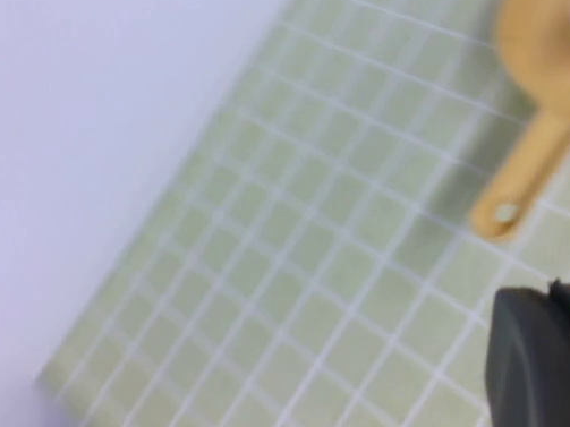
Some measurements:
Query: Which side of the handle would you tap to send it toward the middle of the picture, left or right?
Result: right
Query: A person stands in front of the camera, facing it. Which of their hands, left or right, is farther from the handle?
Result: right
